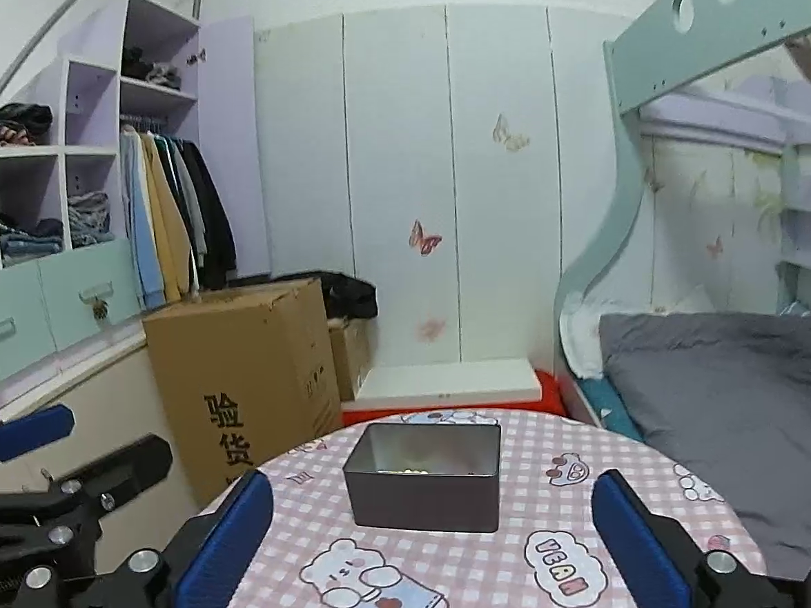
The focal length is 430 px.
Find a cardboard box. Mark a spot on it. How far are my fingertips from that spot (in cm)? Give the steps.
Where the fingertips would meet: at (433, 476), depth ≈ 12.9 cm
Cardboard box: at (349, 336), depth ≈ 140.3 cm
Forward = object depth - fingertip depth = 140.3 - 12.9 = 127.4 cm
Right of the fingertips ≈ -26.7 cm
Down from the fingertips ≈ -11.0 cm
Straight-line distance = √(forward² + right² + down²) = √(127.4² + (-26.7)² + (-11.0)²) = 130.6 cm
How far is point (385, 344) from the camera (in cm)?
168.9
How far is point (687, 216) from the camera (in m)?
1.418
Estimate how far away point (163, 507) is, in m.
1.005
